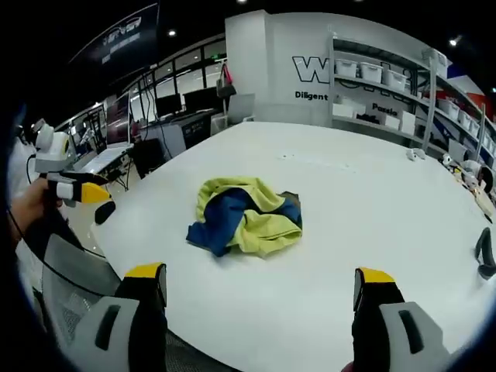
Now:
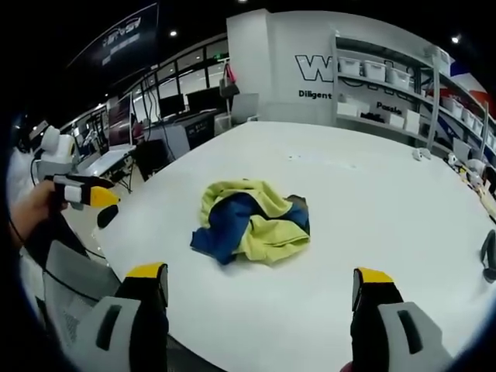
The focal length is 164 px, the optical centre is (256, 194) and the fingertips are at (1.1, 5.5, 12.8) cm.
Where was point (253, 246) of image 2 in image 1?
[246, 239]
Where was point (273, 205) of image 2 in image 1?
[266, 200]
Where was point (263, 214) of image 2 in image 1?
[257, 208]
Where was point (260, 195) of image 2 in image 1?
[254, 191]
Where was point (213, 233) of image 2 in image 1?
[208, 227]
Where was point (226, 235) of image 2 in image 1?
[221, 229]
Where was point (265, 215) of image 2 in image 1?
[258, 210]
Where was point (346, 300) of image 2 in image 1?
[344, 296]
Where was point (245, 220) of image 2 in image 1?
[239, 214]
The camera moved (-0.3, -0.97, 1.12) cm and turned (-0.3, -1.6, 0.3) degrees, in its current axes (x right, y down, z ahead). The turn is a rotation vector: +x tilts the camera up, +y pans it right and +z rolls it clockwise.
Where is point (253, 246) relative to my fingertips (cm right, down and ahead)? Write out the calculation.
Match in image 1: (246, 239)
Lens distortion: small
Corrected for the turn = (246, 239) rotated by (0.3, 1.6, -0.3) degrees = (251, 238)
Parallax in y = 238 - 246 = -8 px, too small to triangulate
Depth ≈ 26.3 cm
Right of the camera ≈ -0.6 cm
Down from the camera ≈ 8.6 cm
From the fingertips = (right, down, depth) - fingertips = (-0.6, 8.6, 26.3) - (1.1, 5.5, 12.8) = (-1.7, 3.1, 13.5) cm
Between the fingers? no
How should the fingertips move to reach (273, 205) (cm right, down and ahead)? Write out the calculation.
Match in image 1: (266, 200)
Lens distortion: small
Corrected for the turn = (266, 200) rotated by (0.3, 1.6, -0.3) degrees = (271, 199)
Parallax in y = 199 - 205 = -6 px, too small to triangulate
Depth ≈ 29.2 cm
Right of the camera = (x - centre x) · depth / focal length = (273 - 256) · 29.2 / 164 = 3.0 cm
Down from the camera = (y - centre y) · depth / focal length = (205 - 194) · 29.2 / 164 = 2.0 cm
From the fingertips = (right, down, depth) - fingertips = (3.0, 2.0, 29.2) - (1.1, 5.5, 12.8) = (1.9, -3.5, 16.4) cm
Between the fingers? no
